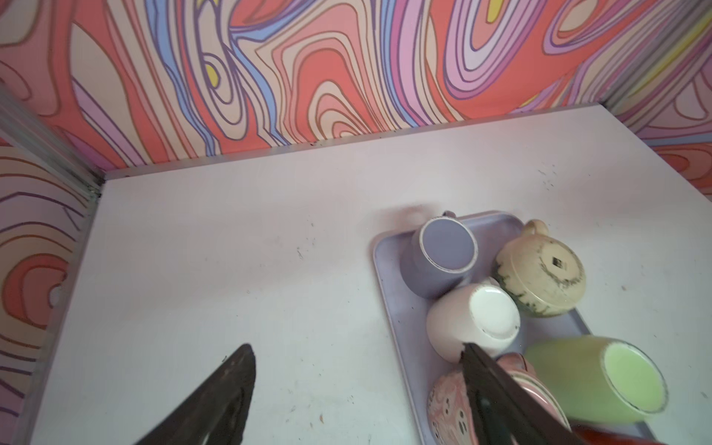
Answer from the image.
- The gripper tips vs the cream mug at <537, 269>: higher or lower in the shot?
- Lower.
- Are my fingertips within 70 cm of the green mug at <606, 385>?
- Yes.
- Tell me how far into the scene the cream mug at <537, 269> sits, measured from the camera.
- 30.0 cm.
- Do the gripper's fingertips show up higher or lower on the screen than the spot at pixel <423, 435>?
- Higher.
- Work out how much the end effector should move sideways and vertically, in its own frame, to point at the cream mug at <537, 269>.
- 21.9 cm to the right; 9.8 cm down.
